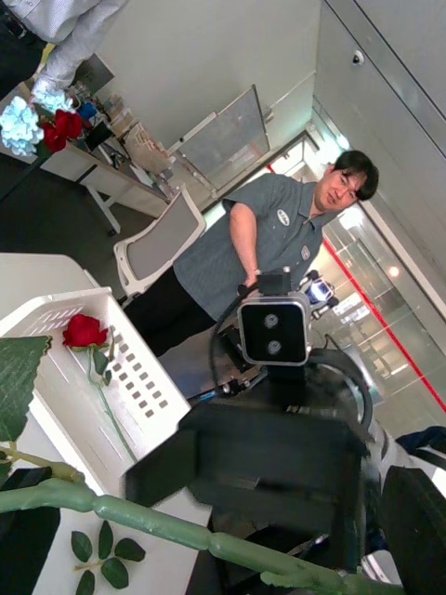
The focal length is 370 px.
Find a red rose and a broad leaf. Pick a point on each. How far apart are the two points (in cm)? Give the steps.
Red rose: pixel (79, 329), depth ≈ 73.2 cm
Broad leaf: pixel (113, 571), depth ≈ 53.0 cm
Difference in the image plane ≈ 36.2 cm
Depth difference = 73.2 - 53.0 = 20.2 cm
Straight-line distance = √(difference in the image plane² + depth difference²) = √(36.2² + 20.2²) = 41.5 cm
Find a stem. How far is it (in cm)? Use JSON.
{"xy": [109, 412], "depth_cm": 72.7}
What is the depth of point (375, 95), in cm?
337.5
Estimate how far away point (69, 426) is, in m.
0.623
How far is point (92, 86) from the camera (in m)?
2.176
